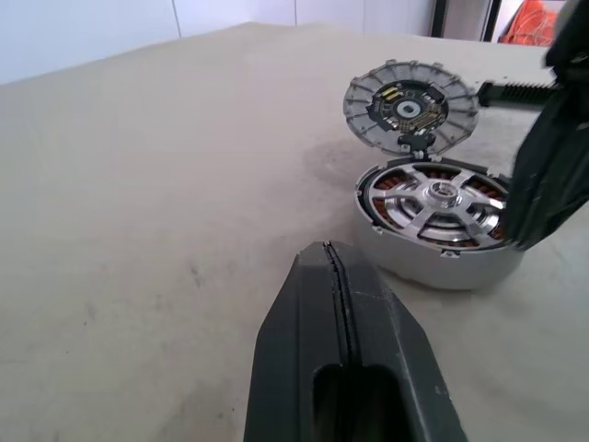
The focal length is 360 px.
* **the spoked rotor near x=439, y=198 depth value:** 7.0 inches
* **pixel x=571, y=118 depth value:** 5.2 inches
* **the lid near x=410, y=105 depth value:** 8.8 inches
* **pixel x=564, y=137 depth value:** 5.2 inches
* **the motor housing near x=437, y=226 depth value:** 6.7 inches
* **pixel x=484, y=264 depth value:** 6.1 inches
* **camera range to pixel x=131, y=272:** 7.3 inches
